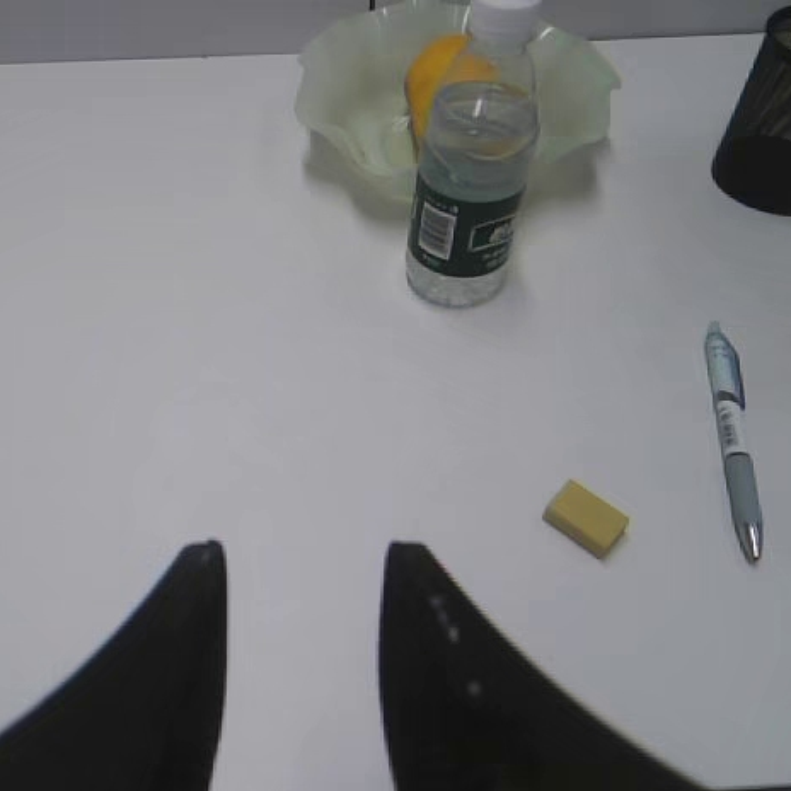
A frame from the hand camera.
Input: Starting at the middle of the photo, does the path to the eraser located at (577, 510) head towards or away from the left border?
1) away from
2) towards
Output: 1
Input: Reading this image like a line of Arabic text, which would you reach first, the eraser located at (577, 510) or the pen located at (723, 367)?
1) the eraser
2) the pen
Output: 2
Input: In this photo, which edge of the white cap located at (508, 29) faces toward the pen located at (723, 367): left or right?
1) right
2) left
Output: 1
Input: Scanning the photo from top to bottom, do you reach the pen located at (723, 367) after the eraser located at (577, 510)?
1) no
2) yes
Output: 1
